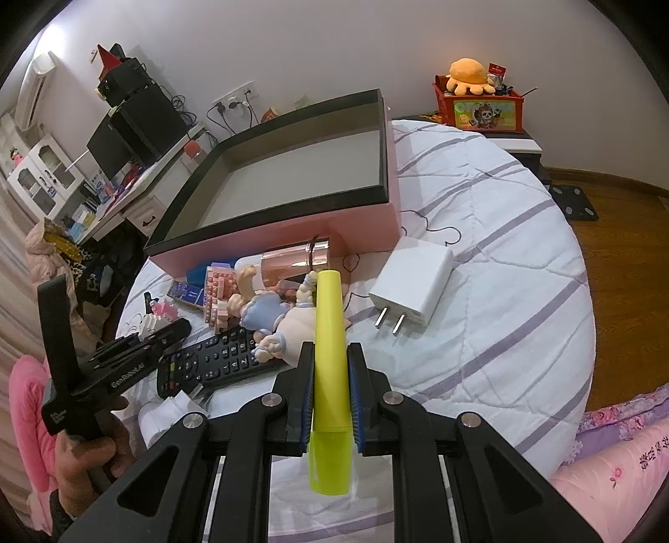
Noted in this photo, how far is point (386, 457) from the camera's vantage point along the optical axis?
117mm

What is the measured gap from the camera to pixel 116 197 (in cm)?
103.0

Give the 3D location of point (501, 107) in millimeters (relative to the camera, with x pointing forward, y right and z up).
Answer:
(592, 615, 641)

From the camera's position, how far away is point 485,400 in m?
0.113

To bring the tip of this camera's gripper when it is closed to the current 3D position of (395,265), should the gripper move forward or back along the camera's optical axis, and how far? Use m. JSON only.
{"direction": "forward", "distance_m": 0.032}

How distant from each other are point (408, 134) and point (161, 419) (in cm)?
39.6

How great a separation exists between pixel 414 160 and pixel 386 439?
0.860 feet

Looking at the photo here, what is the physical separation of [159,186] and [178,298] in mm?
952

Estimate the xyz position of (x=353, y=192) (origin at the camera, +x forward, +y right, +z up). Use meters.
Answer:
(0.155, 0.015, 0.060)

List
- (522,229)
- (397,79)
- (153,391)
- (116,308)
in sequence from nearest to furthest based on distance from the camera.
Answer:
(522,229), (153,391), (397,79), (116,308)

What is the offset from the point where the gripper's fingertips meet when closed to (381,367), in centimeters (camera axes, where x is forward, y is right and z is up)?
(1.8, 3.0, -1.2)

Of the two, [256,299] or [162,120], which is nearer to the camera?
[256,299]

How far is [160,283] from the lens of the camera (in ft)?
0.975

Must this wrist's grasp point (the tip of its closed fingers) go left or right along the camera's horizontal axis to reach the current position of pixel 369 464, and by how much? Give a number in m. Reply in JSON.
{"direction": "right", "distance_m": 0.021}

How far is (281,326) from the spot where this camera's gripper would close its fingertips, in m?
0.038

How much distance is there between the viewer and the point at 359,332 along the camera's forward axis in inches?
6.54

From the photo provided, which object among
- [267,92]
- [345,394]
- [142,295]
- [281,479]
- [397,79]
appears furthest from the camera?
[267,92]

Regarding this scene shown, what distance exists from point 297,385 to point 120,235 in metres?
2.079

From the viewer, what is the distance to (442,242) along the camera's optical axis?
6.99 inches

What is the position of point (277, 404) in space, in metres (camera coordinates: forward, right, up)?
(0.070, -0.016, -0.035)

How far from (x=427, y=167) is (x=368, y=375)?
223mm

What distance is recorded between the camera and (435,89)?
2.375ft

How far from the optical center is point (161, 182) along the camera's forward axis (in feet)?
2.886

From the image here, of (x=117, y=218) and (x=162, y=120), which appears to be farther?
(x=117, y=218)

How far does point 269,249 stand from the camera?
21.1cm

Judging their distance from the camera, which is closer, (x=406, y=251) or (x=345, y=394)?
(x=345, y=394)

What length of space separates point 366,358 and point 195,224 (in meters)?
0.307
